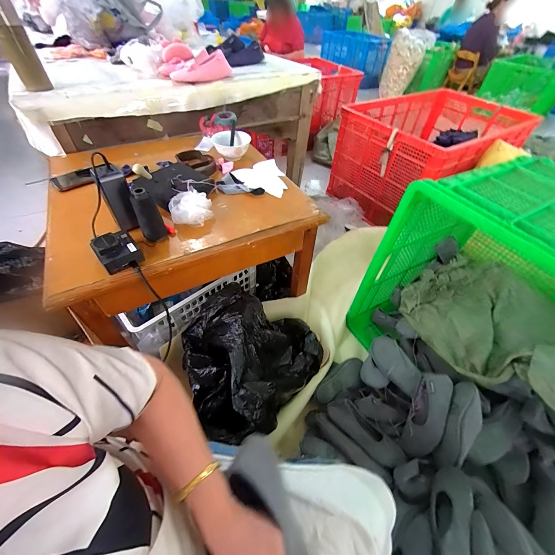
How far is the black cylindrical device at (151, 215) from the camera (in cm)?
53.8
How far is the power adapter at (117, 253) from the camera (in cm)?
51.1
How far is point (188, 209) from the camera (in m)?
0.579
